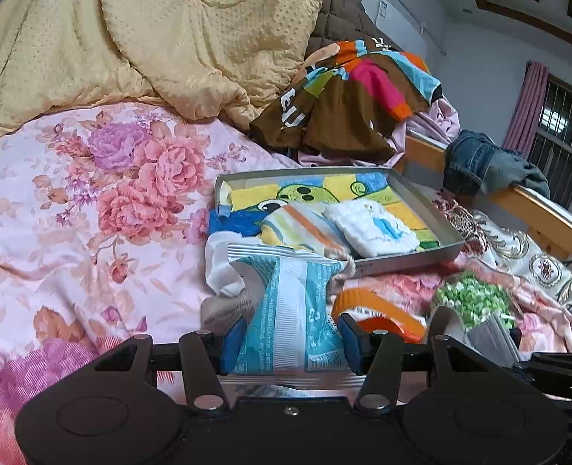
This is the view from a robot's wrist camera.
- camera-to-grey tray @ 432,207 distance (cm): 44
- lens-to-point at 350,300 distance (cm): 22
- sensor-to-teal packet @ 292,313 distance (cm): 13
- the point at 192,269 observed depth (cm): 33
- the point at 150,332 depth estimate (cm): 23
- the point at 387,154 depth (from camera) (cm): 56
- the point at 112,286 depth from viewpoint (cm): 27
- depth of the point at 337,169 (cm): 54
